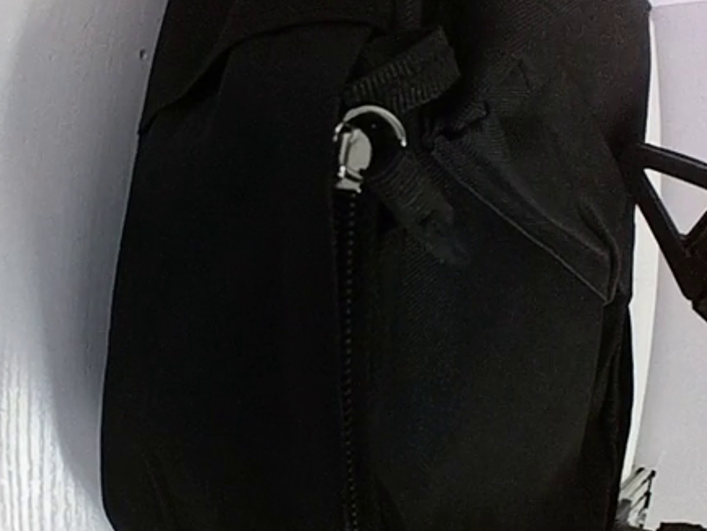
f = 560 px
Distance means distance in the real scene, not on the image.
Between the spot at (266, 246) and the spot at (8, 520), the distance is 145 mm.
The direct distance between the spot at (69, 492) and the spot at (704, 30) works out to 981 mm.
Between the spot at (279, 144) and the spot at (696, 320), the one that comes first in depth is the spot at (279, 144).
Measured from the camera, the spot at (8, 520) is 157 mm away.
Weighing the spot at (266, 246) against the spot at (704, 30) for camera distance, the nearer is the spot at (266, 246).
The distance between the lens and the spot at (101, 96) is 181 mm.
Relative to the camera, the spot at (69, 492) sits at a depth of 175 mm.
